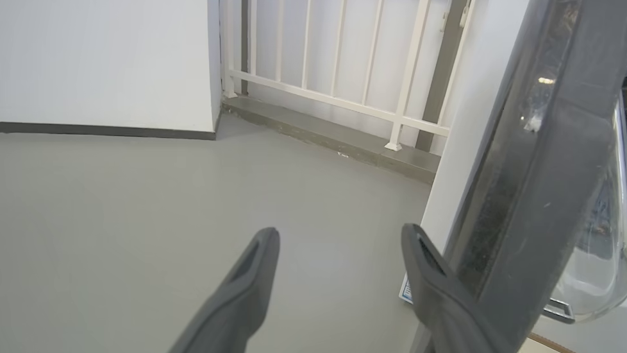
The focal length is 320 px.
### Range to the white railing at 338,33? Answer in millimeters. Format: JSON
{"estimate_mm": 1284}

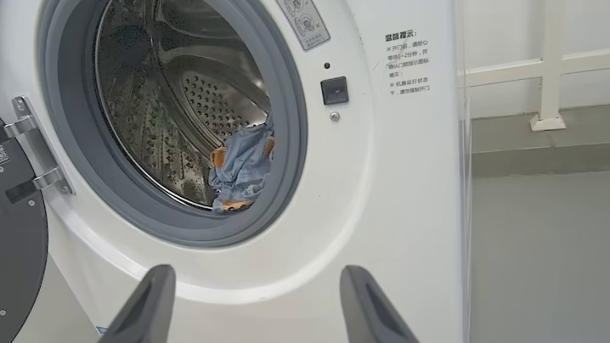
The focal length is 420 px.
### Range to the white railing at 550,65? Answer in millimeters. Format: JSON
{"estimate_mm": 986}

